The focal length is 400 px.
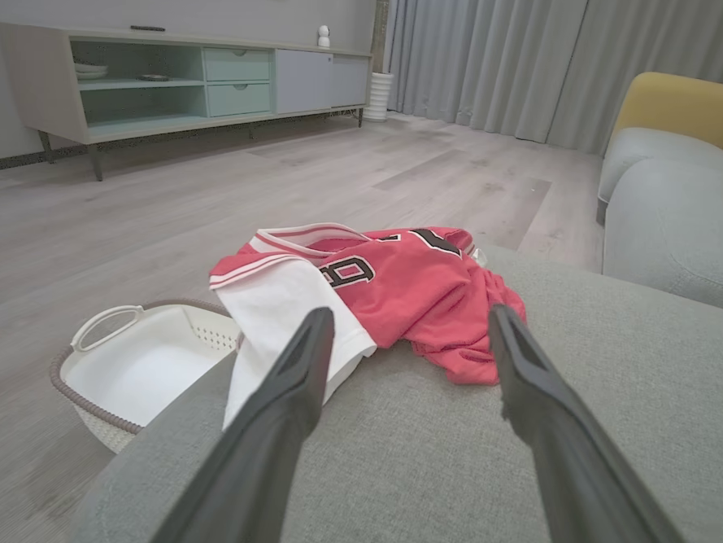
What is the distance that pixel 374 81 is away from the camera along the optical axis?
10.600ft

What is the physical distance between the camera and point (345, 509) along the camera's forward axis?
20.5cm

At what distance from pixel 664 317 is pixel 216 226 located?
126.6cm

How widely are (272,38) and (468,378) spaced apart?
9.378ft

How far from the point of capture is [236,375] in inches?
10.43

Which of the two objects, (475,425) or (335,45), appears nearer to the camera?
(475,425)

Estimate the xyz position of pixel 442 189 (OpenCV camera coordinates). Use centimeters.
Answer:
(39.4, -40.3, 192.4)

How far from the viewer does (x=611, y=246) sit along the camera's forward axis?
1.039 meters

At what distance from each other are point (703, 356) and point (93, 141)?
71.44 inches

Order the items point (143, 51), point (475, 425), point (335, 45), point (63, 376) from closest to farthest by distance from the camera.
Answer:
point (475, 425)
point (63, 376)
point (143, 51)
point (335, 45)

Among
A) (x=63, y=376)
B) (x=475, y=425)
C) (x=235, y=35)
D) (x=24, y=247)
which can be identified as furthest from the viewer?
(x=235, y=35)

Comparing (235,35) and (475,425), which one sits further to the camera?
(235,35)

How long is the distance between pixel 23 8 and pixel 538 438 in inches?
85.54

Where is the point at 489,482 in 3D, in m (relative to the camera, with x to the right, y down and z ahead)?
(0.072, 0.119, 0.213)

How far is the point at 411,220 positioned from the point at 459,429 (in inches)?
52.70

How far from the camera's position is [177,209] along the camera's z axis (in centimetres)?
145.0

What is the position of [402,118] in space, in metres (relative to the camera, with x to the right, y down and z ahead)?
(0.382, -1.422, 3.705)

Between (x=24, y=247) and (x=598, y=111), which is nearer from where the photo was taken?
(x=24, y=247)

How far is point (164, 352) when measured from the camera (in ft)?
2.295

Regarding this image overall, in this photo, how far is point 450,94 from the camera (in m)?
3.761

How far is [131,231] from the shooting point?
1.281 m

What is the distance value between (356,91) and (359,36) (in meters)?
0.802

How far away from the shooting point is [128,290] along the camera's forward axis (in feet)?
3.312
